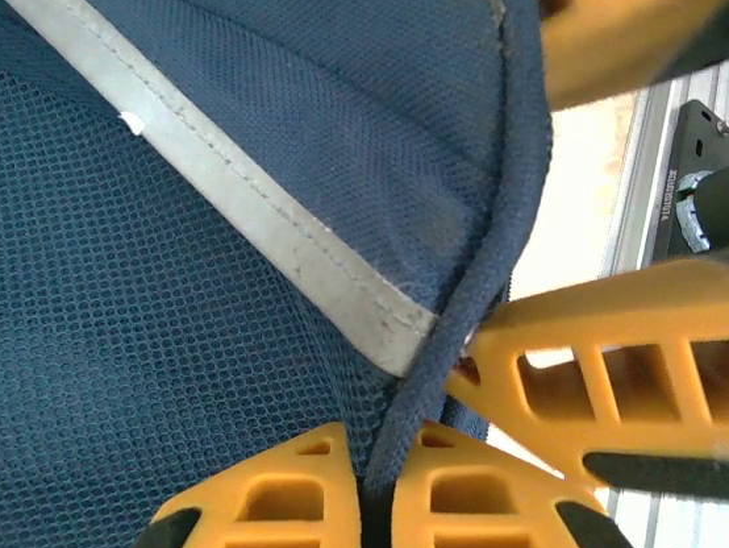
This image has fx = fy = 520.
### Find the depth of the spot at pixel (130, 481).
133 millimetres

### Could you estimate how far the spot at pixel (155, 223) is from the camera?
147 millimetres

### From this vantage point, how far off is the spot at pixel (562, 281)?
288 millimetres

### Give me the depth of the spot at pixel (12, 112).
150 millimetres

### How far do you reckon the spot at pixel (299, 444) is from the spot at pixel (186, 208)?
89 millimetres

